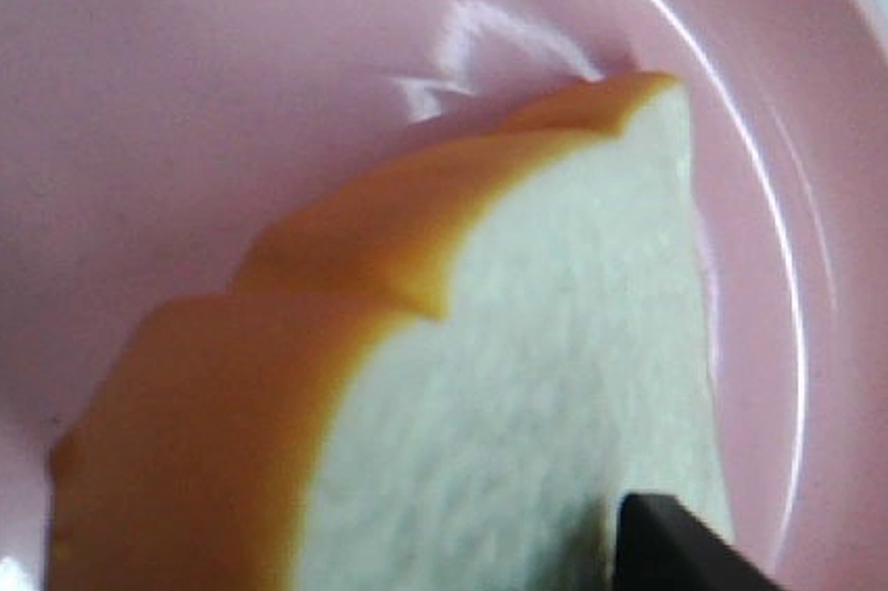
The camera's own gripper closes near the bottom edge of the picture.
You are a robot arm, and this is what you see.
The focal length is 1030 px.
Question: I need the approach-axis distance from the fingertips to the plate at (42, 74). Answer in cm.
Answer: about 4.1 centimetres

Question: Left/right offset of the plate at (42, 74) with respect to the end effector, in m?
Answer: left 0.048 metres

